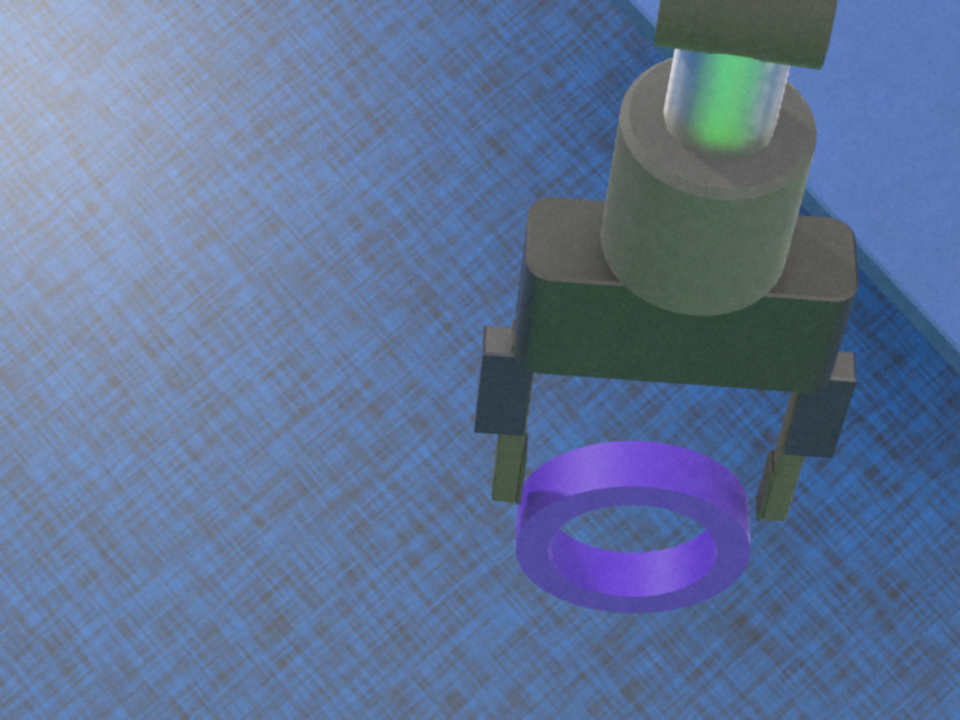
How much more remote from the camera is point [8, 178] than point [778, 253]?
1.10 m
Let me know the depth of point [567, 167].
2.01 m
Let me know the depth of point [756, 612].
1.92 m
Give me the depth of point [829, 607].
1.92 m
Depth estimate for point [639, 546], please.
1.93 m
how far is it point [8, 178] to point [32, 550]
0.31 m
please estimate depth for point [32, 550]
1.93 m
